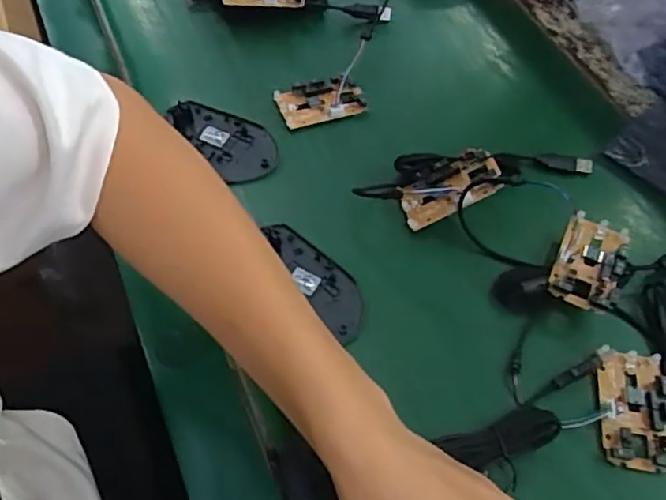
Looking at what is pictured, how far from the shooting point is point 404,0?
2.154 ft

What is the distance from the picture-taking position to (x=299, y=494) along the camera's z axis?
37.6cm

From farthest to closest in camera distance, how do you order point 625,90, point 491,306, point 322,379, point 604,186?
point 625,90
point 604,186
point 491,306
point 322,379

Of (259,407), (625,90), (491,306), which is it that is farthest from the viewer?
(625,90)

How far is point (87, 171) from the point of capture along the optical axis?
0.309 meters

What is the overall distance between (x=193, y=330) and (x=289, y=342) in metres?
0.134

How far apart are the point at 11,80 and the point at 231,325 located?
0.156 metres

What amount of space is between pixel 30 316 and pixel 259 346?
2.415 ft

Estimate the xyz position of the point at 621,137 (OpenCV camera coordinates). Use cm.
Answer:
(26.0, -10.1, 54.8)

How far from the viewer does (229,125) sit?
53.4 centimetres

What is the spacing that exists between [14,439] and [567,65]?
2.003 ft

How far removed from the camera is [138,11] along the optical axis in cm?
63.2

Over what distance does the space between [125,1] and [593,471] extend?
61.0cm

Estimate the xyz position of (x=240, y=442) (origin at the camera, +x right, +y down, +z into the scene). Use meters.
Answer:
(-0.060, 0.125, 0.392)

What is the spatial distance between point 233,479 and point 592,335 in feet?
0.896

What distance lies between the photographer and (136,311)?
16.39 inches

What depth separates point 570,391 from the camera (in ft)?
1.370

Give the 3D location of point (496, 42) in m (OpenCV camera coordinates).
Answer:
(0.168, -0.212, 0.620)

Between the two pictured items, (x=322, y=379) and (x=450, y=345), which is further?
(x=450, y=345)

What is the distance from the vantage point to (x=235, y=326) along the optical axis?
318mm

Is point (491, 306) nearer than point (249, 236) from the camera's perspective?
No

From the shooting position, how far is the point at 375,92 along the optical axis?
22.51 inches

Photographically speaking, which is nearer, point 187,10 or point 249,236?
point 249,236
